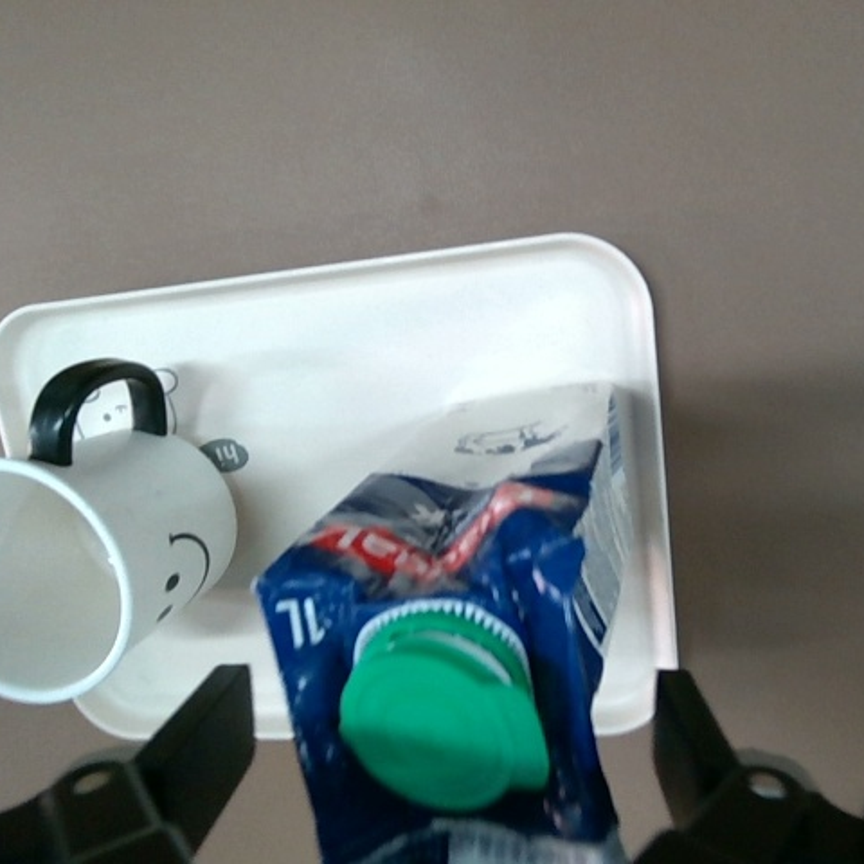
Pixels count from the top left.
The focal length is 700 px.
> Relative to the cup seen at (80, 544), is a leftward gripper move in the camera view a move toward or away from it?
toward
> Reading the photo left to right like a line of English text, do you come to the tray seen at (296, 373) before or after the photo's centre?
before
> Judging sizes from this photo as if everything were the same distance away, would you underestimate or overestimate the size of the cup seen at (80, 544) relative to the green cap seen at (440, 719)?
underestimate
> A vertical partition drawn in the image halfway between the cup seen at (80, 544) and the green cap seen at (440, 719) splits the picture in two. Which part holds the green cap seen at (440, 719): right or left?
right
